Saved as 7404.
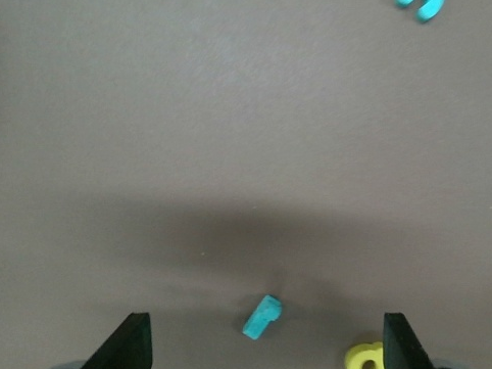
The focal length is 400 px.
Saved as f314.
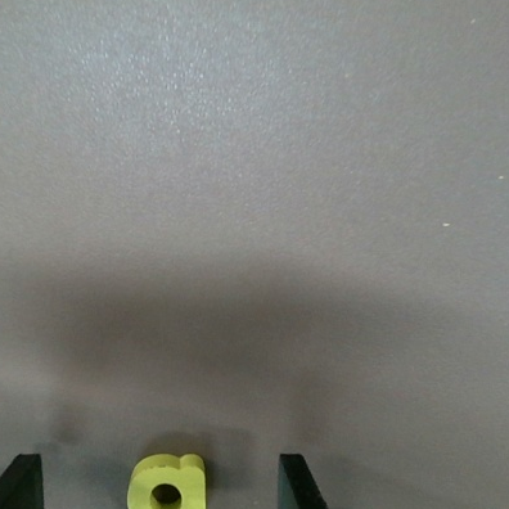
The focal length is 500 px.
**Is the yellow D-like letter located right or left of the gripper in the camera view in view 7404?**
right

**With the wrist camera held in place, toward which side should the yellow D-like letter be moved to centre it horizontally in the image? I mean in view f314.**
right

